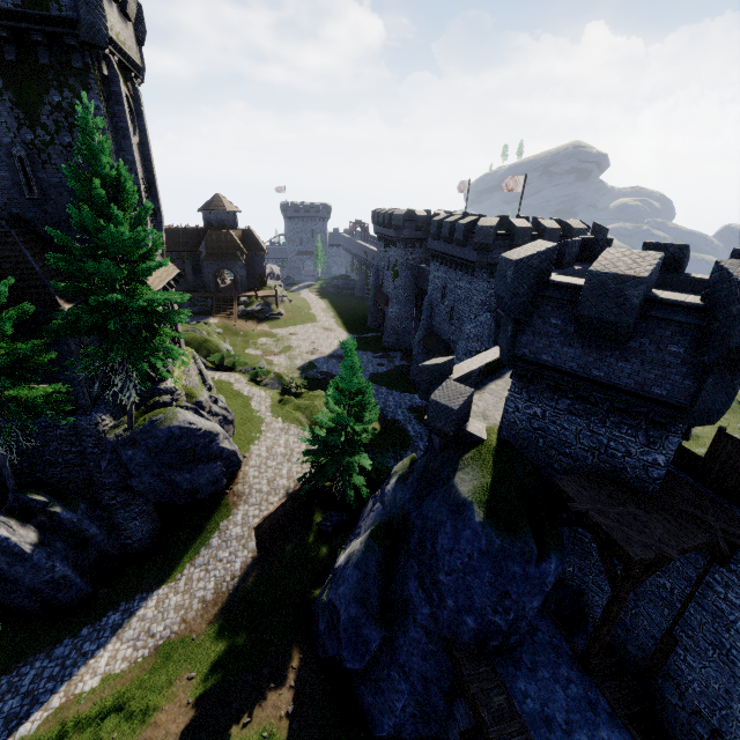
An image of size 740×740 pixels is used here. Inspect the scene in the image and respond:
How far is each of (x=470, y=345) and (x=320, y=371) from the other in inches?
718

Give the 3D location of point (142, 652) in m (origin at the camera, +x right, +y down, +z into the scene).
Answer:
(-10.19, 12.68, 16.59)

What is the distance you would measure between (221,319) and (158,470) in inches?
1470

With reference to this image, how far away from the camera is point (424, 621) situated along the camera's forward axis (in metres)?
13.1

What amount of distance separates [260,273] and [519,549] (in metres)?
59.0

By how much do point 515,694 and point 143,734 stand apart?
1407cm

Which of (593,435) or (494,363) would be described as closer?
(593,435)

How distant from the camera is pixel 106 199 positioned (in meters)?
13.5

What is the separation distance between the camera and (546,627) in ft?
41.0

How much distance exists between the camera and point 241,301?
187 ft

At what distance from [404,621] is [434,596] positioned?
6.69ft

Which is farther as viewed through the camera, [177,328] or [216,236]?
[216,236]

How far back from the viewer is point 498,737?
32.3ft

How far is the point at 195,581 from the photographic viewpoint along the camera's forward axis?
1919cm

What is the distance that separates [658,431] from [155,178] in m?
27.5

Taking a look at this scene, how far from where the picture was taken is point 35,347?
15.2 metres

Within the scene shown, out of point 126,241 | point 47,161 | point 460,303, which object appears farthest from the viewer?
point 460,303

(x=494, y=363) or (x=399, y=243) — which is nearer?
(x=494, y=363)

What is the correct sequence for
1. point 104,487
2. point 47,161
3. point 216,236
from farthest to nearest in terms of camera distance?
point 216,236 > point 104,487 > point 47,161

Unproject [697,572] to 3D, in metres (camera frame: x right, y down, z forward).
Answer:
(9.93, 6.14, 11.20)

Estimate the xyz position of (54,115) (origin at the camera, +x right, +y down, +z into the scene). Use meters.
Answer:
(-14.18, -11.48, 16.66)

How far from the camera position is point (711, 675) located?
435 inches

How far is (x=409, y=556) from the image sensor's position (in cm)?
1459
